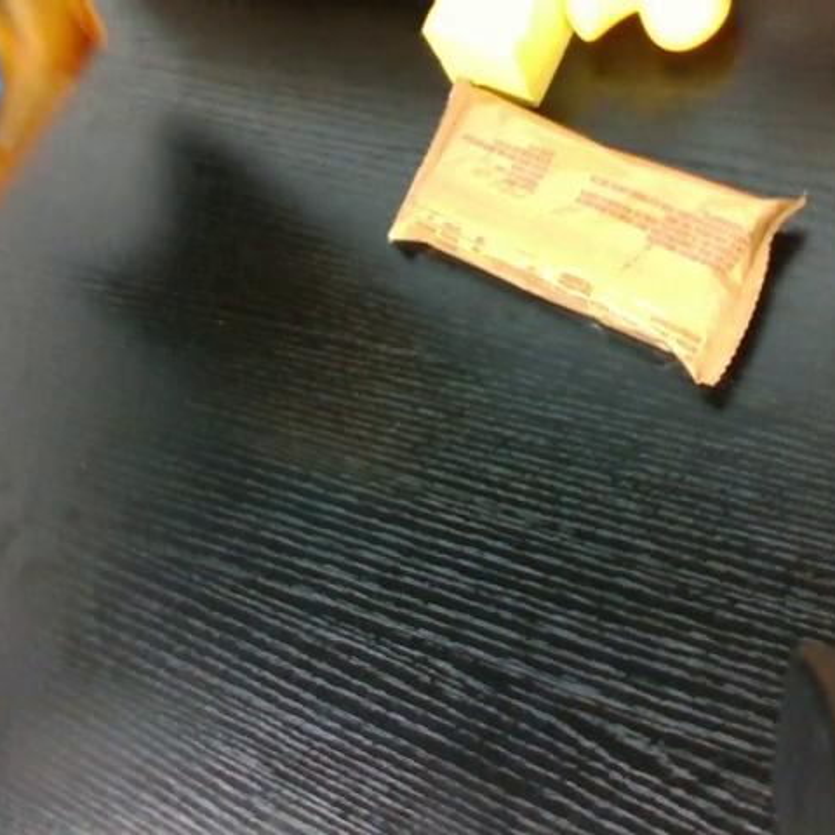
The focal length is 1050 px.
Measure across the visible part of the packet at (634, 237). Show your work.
Real size: about 12.9 cm
Opposite edges: (431, 144), (759, 294)
Size in the image = sqrt((759 - 431)^2 + (294 - 144)^2) = 361 px
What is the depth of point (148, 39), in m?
0.44
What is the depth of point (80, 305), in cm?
42.3
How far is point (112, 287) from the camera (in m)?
0.42
